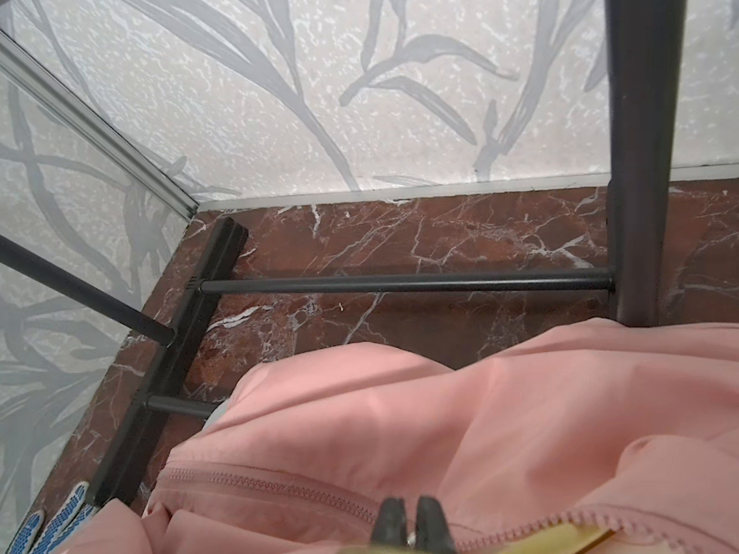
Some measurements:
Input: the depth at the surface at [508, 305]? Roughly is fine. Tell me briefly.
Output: 43 cm.
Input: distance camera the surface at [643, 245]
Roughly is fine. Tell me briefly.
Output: Around 19 cm.
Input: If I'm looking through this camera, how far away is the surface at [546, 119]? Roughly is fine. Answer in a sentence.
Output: I'd say 45 cm.
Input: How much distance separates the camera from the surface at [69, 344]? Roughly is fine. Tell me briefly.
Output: Depth: 73 cm.
